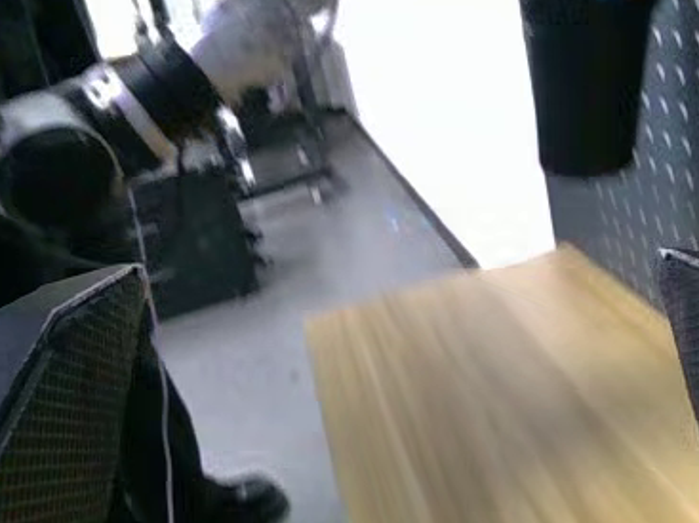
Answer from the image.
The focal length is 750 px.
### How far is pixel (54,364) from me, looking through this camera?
approximately 72 millimetres

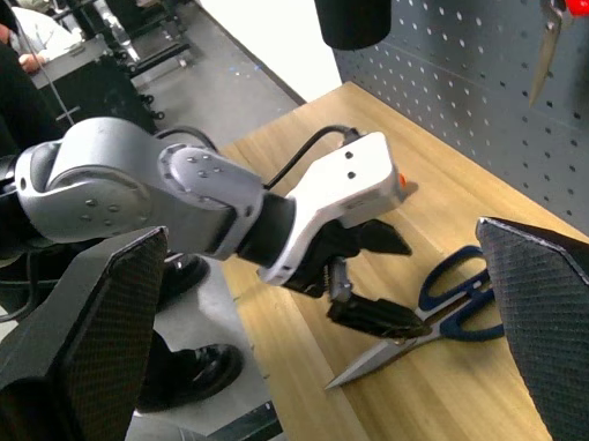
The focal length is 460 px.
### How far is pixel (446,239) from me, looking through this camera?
approximately 408 millimetres

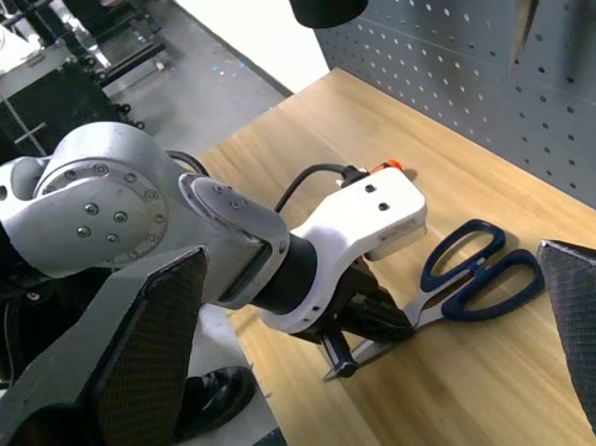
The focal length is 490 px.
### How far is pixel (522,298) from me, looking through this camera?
approximately 320 millimetres

